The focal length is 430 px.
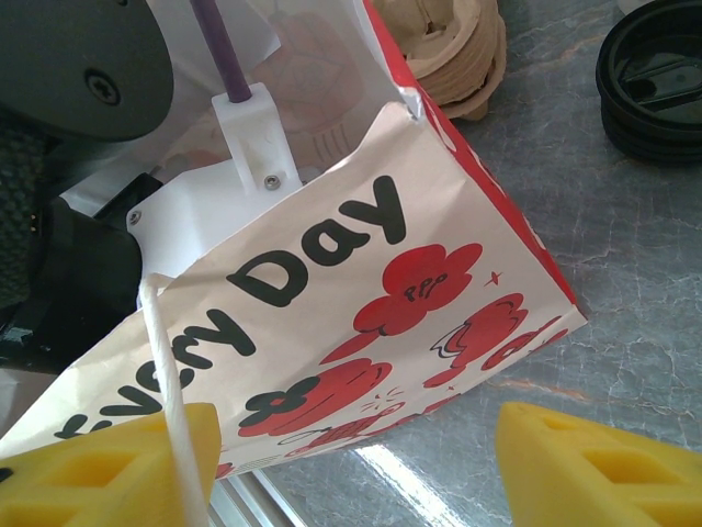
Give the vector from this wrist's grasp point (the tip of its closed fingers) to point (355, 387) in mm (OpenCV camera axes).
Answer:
(0, 13, 71)

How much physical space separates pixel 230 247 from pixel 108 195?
0.135 metres

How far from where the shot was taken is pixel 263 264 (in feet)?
0.296

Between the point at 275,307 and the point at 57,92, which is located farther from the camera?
the point at 275,307

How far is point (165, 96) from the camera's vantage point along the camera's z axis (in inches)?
3.34

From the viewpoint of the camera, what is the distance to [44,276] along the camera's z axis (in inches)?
4.89

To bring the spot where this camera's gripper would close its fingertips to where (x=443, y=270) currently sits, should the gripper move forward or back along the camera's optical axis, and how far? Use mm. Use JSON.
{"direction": "forward", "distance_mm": 23}

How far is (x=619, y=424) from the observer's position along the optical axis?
0.830 feet

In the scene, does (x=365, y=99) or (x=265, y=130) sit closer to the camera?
(x=265, y=130)

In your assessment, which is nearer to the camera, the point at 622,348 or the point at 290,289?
the point at 290,289

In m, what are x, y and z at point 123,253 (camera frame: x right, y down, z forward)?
(-0.082, -0.002, 0.151)

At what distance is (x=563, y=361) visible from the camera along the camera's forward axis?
27.8 centimetres

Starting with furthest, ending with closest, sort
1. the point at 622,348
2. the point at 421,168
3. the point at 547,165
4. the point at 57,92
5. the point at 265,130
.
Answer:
the point at 547,165 → the point at 622,348 → the point at 265,130 → the point at 421,168 → the point at 57,92

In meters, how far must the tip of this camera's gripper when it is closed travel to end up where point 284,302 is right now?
0.031

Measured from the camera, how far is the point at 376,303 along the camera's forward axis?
0.380ft

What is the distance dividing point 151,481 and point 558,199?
311 mm

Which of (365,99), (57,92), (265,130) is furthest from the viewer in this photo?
(365,99)

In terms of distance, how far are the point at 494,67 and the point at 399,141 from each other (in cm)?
26.5

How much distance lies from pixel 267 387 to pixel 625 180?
279mm

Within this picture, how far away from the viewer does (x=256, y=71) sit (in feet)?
0.572

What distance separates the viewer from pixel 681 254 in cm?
26.0

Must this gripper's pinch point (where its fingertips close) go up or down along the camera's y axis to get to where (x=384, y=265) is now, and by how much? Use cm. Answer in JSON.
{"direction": "up", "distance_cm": 3.4}

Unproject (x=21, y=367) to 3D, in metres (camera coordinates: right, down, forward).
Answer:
(-0.106, 0.034, 0.134)

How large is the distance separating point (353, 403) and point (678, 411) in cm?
19.5

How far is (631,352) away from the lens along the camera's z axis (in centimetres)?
26.0

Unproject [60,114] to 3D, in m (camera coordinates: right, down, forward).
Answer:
(-0.042, -0.021, 0.061)

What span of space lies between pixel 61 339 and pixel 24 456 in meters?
0.077
